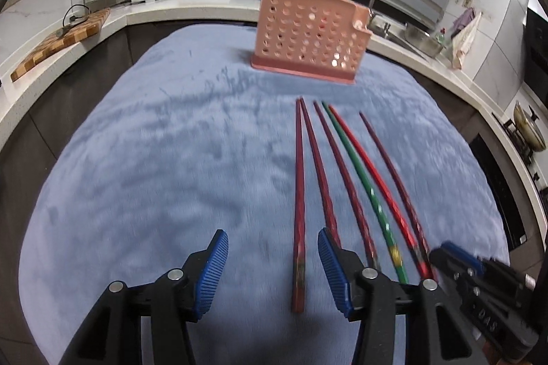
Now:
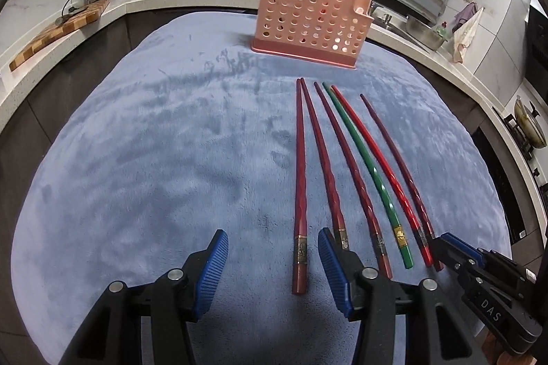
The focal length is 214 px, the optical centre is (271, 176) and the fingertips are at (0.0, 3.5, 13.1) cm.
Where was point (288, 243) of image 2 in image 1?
[287, 267]
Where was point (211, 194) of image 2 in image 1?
[214, 219]
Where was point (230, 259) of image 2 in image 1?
[232, 280]
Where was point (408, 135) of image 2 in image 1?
[407, 151]
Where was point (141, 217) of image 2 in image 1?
[147, 242]
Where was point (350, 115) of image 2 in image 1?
[348, 136]
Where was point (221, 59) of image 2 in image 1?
[221, 78]
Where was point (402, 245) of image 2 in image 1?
[397, 265]
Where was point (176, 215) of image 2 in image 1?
[180, 239]
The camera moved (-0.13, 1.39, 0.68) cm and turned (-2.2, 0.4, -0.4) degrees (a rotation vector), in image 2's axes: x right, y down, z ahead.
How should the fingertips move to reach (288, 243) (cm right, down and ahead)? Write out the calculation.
Same point in image 1: (287, 267)
Lens distortion: too large to triangulate
Depth by eye: about 13.9 cm
Right of the camera = (x - centre x) * depth / focal length = (288 - 271) * 13.9 / 214 = 1.1 cm
Down from the camera = (y - centre y) * depth / focal length = (243 - 176) * 13.9 / 214 = 4.4 cm
From the fingertips = (right, down, depth) - fingertips = (1.1, 4.4, 13.9) - (0.0, 3.5, 13.1) = (1.1, 0.9, 0.8) cm
Between the fingers? maybe
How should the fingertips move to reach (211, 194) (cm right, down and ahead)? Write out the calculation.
Same point in image 1: (214, 219)
Lens distortion: too large to triangulate
Depth by eye: about 14.8 cm
Right of the camera: about -4.3 cm
Down from the camera: about 1.2 cm
From the fingertips = (right, down, depth) - fingertips = (-4.3, 1.2, 14.8) - (0.0, 3.5, 13.1) = (-4.3, -2.3, 1.7) cm
Between the fingers? no
